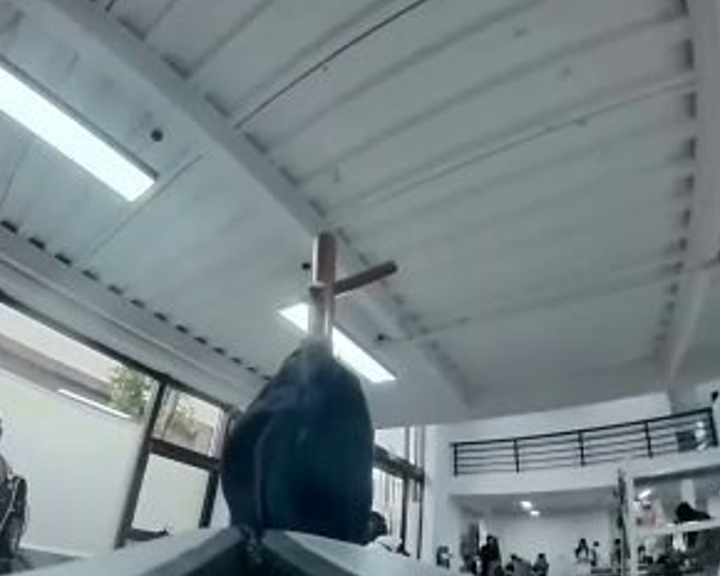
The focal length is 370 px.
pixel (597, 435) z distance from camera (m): 5.05
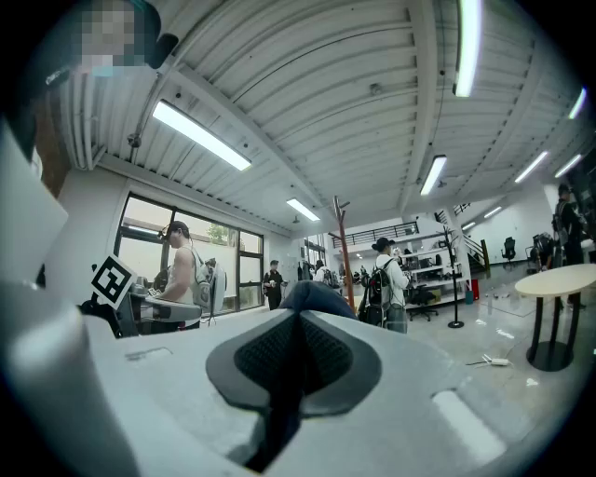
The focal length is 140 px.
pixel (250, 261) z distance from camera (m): 3.74
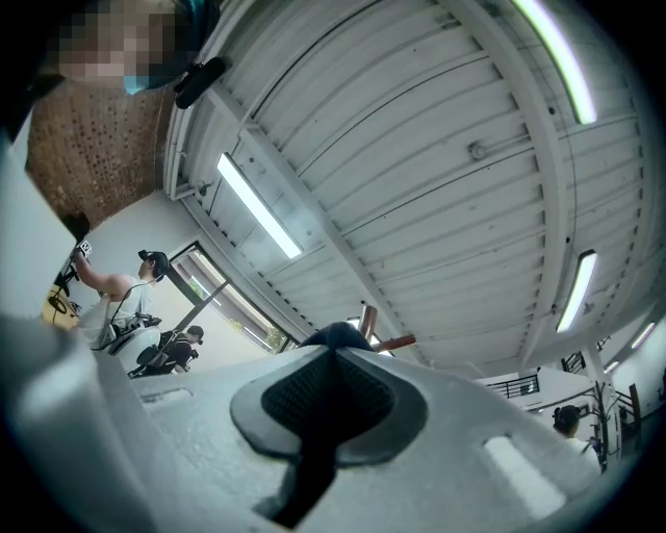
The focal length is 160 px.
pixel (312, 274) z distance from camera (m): 2.09
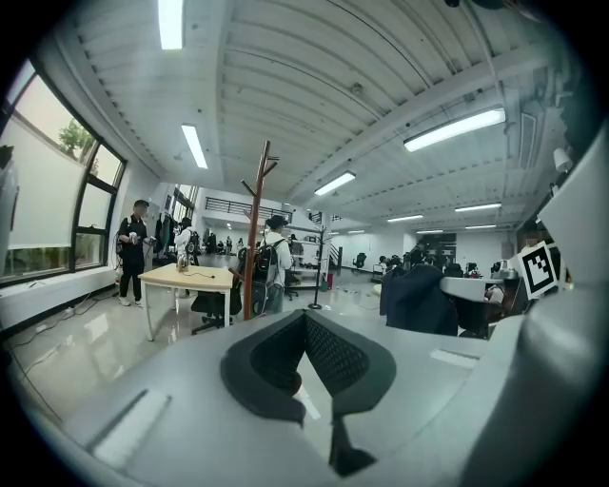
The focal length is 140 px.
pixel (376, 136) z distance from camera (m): 1.44
